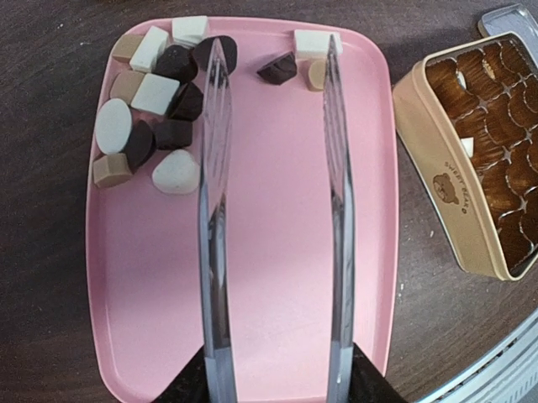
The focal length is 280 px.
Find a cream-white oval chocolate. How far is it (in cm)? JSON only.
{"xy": [176, 176], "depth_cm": 17.1}
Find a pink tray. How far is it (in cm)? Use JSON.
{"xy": [140, 228], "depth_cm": 18.2}
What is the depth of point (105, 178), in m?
0.159
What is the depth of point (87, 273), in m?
0.177
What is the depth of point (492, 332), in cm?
21.7
